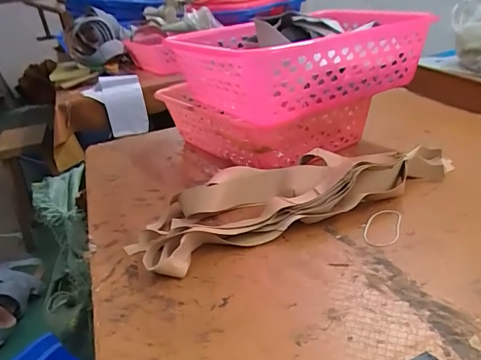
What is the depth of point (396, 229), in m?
0.572
